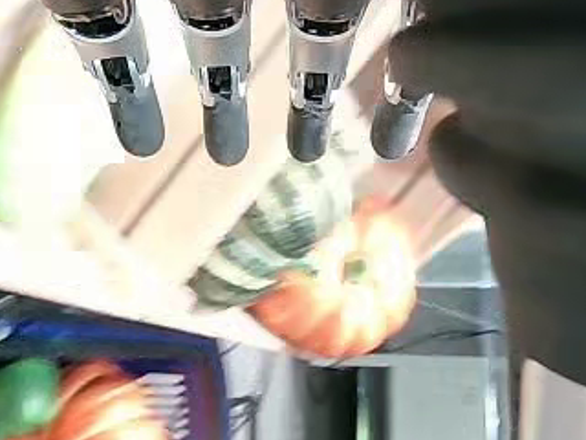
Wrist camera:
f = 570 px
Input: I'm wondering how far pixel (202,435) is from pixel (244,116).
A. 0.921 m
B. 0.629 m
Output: B
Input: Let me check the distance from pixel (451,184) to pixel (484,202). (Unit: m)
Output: 0.007 m.
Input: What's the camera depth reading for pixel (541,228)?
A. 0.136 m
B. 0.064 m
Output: B
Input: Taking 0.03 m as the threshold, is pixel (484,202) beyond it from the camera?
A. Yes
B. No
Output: A
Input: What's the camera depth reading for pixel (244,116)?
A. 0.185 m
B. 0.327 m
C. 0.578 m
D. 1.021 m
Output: A
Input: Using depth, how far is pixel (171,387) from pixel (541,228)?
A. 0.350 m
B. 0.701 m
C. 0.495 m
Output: B
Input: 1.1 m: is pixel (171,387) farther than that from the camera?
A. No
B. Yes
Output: A
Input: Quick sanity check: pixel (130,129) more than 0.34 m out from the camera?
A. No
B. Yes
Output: A
